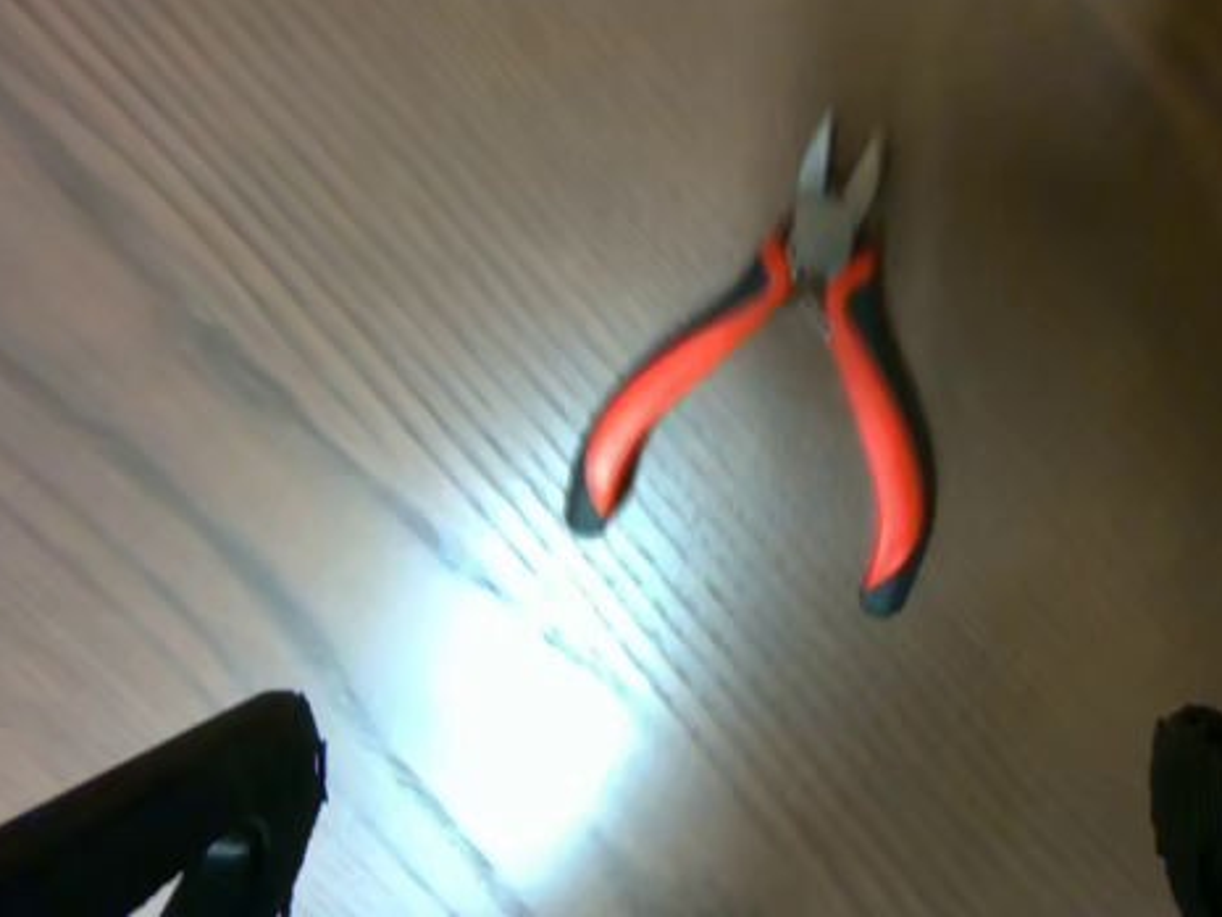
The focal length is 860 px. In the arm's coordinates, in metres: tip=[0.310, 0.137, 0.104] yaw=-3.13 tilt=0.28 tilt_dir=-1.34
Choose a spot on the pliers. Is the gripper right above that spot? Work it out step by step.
Pliers: pixel (818, 258)
Going straight down, the gripper lands at: (765, 501)
Gap right in the picture ~ 0.012 m
Gap up in the picture ~ 0.057 m
Picture right, in the arm's axes = (cos(yaw), sin(yaw)) = (cos(-3.13), sin(-3.13)) = (-1.000, -0.012)
Picture up, in the arm's axes = (-sin(yaw), cos(yaw)) = (0.012, -1.000)
Move = gap right * picture right + gap up * picture up = 0.012 * (-1.000, -0.012) + 0.057 * (0.012, -1.000) = (-0.011, -0.057) m
Target = tip + move = (0.310, 0.137) + (-0.011, -0.057) = (0.299, 0.080) m
Length of the move = sqrt((-0.011)**2 + (-0.057)**2) = 0.058 m
Lined up (within 0.02 m)? 0.058 >= 0.02, so no
